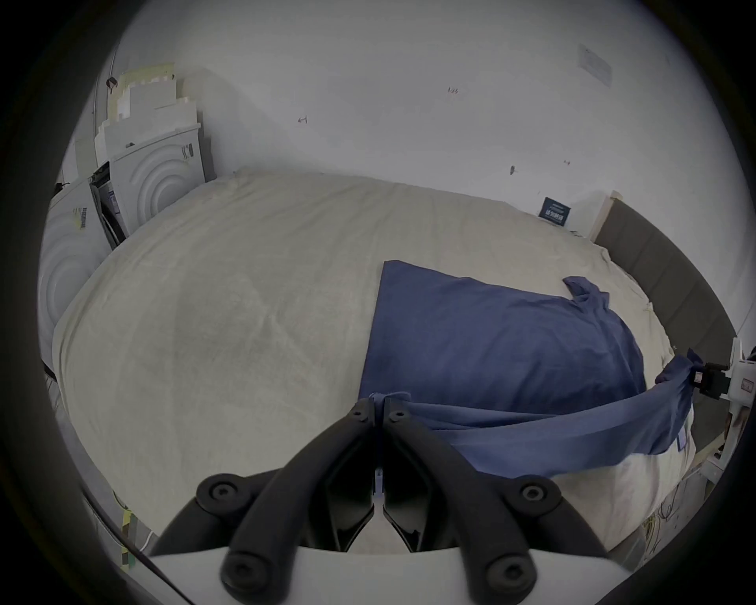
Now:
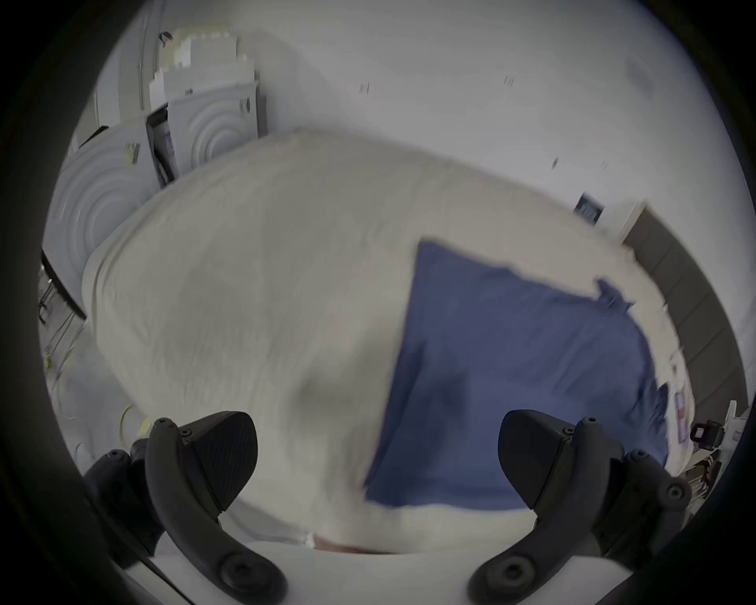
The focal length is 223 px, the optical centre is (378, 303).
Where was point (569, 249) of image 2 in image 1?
[536, 269]
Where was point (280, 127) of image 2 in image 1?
[226, 167]
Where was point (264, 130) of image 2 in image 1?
[210, 173]
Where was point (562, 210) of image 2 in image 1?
[525, 216]
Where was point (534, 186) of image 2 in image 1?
[493, 196]
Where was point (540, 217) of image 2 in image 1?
[500, 235]
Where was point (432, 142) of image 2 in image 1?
[378, 167]
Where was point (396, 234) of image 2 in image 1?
[303, 309]
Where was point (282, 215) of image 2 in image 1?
[193, 297]
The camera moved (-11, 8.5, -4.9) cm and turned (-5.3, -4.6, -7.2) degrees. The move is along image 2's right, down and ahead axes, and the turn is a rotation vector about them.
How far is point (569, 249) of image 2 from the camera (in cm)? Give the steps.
In image 1: (536, 269)
Lens distortion: too large to triangulate
Estimated depth ≈ 49.3 cm
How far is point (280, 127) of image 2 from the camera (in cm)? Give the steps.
In image 1: (226, 167)
Lens distortion: too large to triangulate
Estimated depth ≈ 96.6 cm
